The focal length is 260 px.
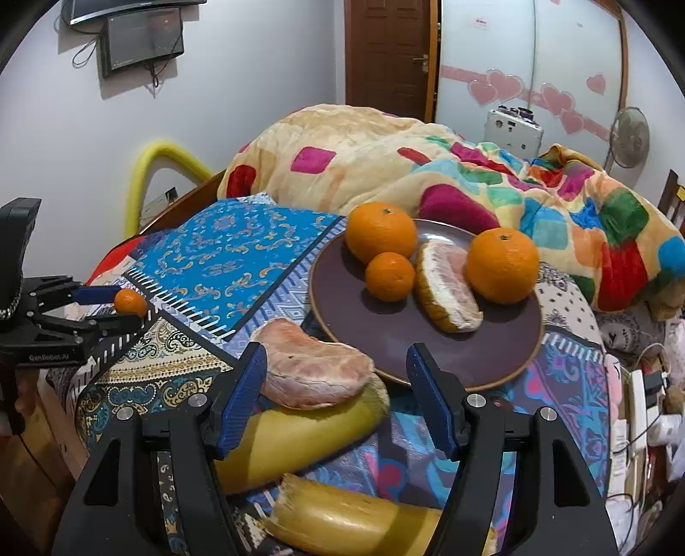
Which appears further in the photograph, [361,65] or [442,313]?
[361,65]

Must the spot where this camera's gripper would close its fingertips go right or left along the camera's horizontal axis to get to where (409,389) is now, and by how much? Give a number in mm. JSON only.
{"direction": "right", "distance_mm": 45}

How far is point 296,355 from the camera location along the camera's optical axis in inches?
4.69

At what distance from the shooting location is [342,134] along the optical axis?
1.960 feet

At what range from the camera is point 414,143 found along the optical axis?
2.051ft

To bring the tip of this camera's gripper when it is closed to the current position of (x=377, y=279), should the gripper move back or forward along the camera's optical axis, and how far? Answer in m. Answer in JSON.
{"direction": "forward", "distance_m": 0.057}

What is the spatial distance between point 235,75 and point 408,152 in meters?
1.314

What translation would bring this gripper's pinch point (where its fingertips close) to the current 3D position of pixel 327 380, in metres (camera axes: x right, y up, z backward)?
(-0.004, -0.005, 0.021)

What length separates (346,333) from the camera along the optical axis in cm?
16.7

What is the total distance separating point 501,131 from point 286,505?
175.4cm

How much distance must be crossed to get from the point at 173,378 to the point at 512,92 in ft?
7.043

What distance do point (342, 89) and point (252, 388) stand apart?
2.887 meters

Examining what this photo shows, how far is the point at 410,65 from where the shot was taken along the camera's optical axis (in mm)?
1715

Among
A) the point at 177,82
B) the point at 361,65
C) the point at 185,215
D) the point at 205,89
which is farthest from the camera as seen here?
the point at 361,65

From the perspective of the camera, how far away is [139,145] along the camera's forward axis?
805 millimetres

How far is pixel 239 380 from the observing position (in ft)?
0.278

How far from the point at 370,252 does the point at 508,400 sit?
152 millimetres

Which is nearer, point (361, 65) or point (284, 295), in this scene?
point (284, 295)

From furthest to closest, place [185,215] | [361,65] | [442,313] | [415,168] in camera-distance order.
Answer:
1. [361,65]
2. [185,215]
3. [415,168]
4. [442,313]

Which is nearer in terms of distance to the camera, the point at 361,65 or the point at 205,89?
the point at 205,89

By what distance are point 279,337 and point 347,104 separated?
2.837m

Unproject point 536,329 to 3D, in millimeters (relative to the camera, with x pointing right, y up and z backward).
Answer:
(152, -35, -155)

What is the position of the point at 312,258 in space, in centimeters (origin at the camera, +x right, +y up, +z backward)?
(-2.1, 2.4, -25.0)

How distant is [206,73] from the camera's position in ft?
3.058

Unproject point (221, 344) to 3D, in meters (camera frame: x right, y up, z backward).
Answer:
(-0.083, -0.045, -0.179)

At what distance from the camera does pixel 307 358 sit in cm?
11.8

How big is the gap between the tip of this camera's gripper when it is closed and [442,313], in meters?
0.086
